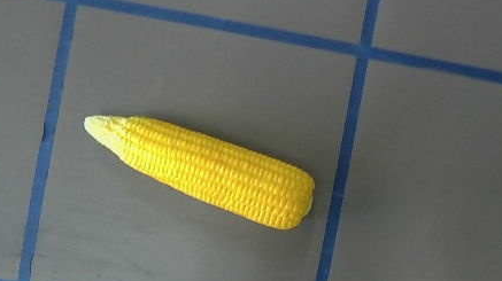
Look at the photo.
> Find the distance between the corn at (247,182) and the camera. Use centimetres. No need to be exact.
39 cm
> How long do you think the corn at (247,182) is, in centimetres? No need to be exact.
18 cm
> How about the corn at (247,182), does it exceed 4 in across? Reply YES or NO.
NO
